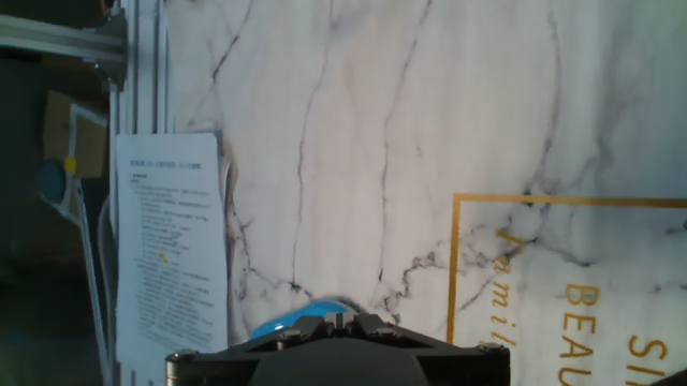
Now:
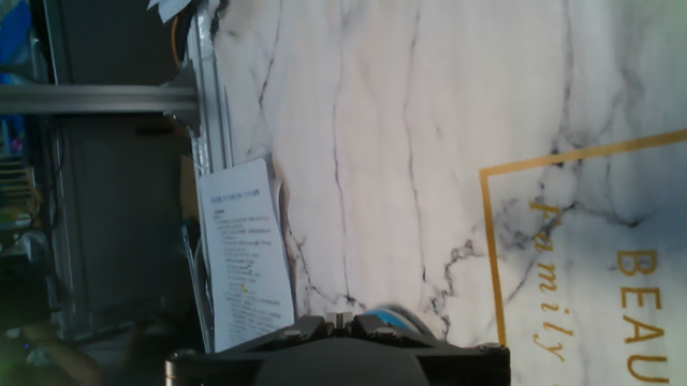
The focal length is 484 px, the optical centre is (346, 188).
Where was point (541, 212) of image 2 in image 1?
[505, 241]
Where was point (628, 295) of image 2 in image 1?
[570, 320]
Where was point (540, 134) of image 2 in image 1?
[517, 175]
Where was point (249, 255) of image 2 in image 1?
[176, 227]
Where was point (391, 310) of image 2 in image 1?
[341, 302]
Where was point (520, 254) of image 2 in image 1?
[478, 272]
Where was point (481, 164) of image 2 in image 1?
[456, 189]
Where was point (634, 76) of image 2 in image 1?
[608, 147]
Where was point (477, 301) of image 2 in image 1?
[430, 306]
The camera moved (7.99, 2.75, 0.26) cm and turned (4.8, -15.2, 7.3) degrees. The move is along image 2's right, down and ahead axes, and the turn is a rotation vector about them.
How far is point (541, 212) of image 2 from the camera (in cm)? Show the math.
Match in image 1: (505, 241)
Lens distortion: small
With the camera's turn undone = (505, 241) rotated by (-4.8, 15.2, -7.3) degrees = (677, 260)
Parallax in x = 677 − 541 = 136 px
Pixels from centre = 677 − 346 = 331 px
Depth = (focal length × move right − pixels from centre × move ahead) / parallax = (484 × 7.99 − 331 × 0.26) / 136 = (3867.16 − 86.06) / 136 = 3781.1 / 136 = 27.8 cm
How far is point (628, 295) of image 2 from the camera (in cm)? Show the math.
Match in image 1: (570, 320)
Lens distortion: small
With the camera's turn undone = (570, 320) rotated by (-4.8, 15.2, -7.3) degrees = (785, 349)
Parallax in x = 785 − 628 = 157 px
Pixels from centre = 785 − 346 = 439 px
Depth = (focal length × move right − pixels from centre × move ahead) / parallax = (484 × 7.99 − 439 × 0.26) / 157 = (3867.16 − 114.14) / 157 = 3753.02 / 157 = 23.9 cm
